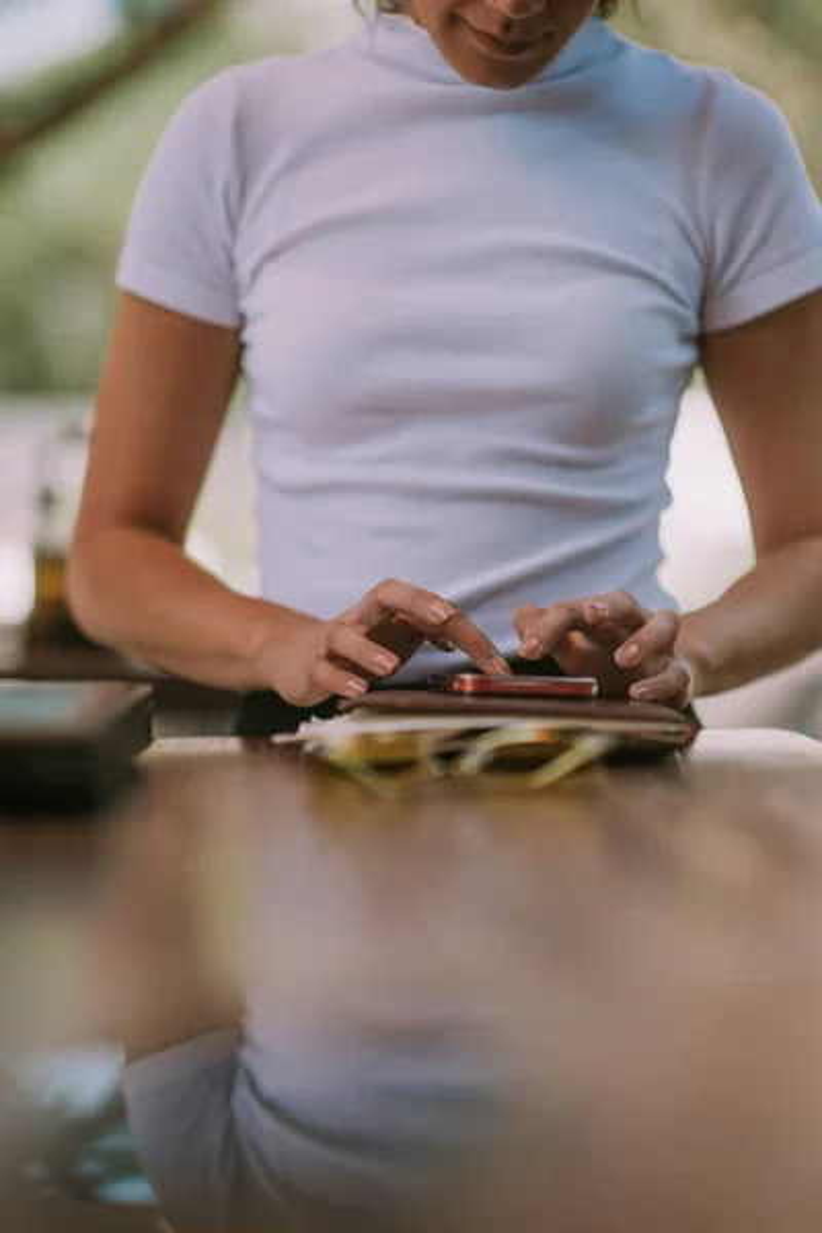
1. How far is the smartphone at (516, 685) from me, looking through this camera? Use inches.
63.9
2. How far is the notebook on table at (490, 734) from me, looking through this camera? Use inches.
61.7
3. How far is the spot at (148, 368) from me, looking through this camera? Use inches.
81.6
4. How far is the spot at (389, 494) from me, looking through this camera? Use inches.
79.4
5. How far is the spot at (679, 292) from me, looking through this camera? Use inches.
81.4
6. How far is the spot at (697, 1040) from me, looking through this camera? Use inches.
44.3
